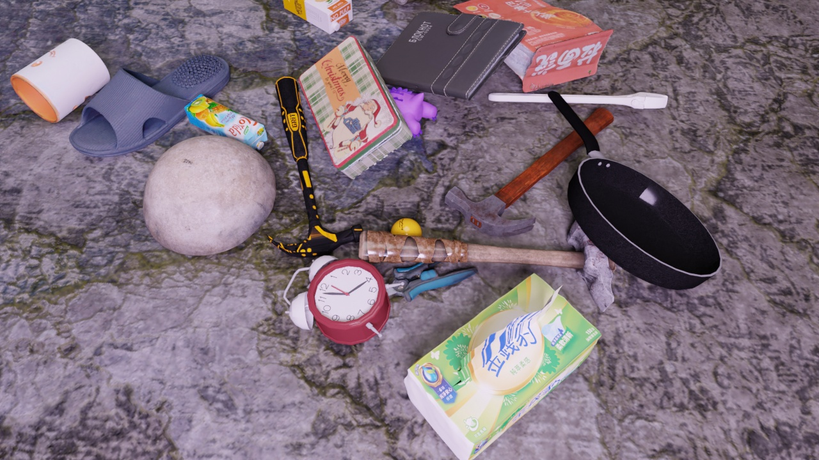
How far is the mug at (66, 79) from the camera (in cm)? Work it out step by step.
Edge pixels: (26, 105), (96, 53)
True size: about 13.0 cm
Size in the image = sqrt((96 - 26)^2 + (105 - 53)^2) = 87 px
Focal length: about 590 px
Depth = focal length * true size / size in the image = 590 * 13.0 / 87 = 88.2 cm
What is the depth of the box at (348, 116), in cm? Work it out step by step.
Edge pixels: (325, 56), (380, 160)
True size: about 17.2 cm
Size in the image = sqrt((380 - 325)^2 + (160 - 56)^2) = 118 px
Depth = focal length * true size / size in the image = 590 * 17.2 / 118 = 86.0 cm
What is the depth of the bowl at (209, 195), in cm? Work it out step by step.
Edge pixels: (143, 195), (275, 195)
True size: about 17.1 cm
Size in the image = 275 - 143 = 132 px
Depth = focal length * true size / size in the image = 590 * 17.1 / 132 = 76.4 cm
